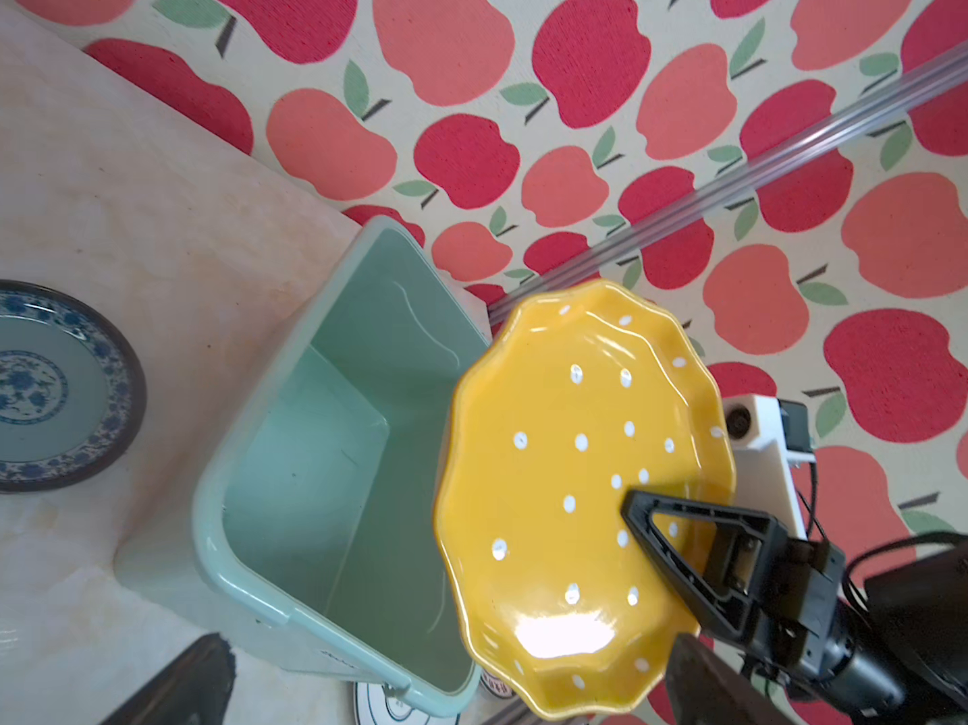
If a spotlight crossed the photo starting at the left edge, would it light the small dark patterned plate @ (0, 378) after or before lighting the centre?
before
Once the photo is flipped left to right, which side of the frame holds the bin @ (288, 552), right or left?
right
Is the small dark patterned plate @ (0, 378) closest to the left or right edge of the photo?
left
